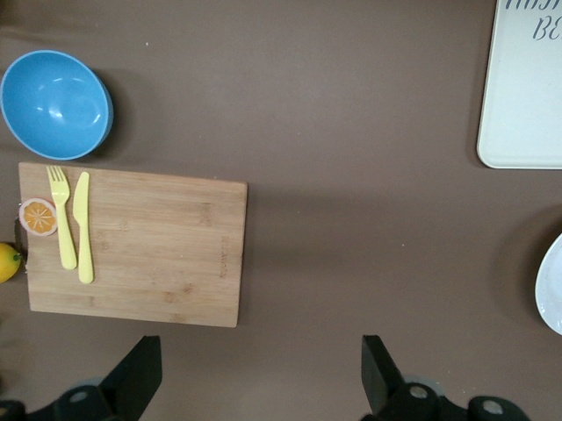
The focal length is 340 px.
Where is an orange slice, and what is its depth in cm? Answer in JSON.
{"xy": [38, 217], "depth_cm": 49.7}
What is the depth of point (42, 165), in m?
0.483
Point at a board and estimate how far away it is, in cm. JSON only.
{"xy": [149, 246], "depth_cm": 51.5}
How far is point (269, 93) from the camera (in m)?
0.484
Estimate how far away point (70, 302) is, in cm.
53.4
